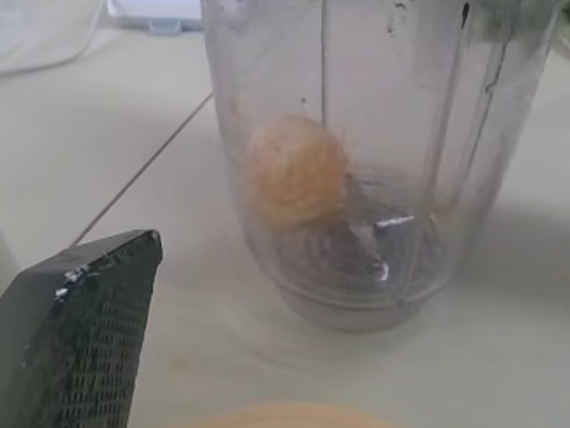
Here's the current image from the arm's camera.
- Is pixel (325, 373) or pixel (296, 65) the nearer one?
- Pixel (296, 65) is closer.
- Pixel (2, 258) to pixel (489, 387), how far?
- I'd say 7.0 inches.
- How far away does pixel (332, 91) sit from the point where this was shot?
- I'd estimate 8.3 inches.
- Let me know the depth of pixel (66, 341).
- Pixel (66, 341) sits about 2.7 inches away.
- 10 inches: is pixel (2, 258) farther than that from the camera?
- no
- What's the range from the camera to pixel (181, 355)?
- Depth: 10.9 inches.
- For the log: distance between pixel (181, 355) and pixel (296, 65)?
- Roughly 5.1 inches in a straight line.
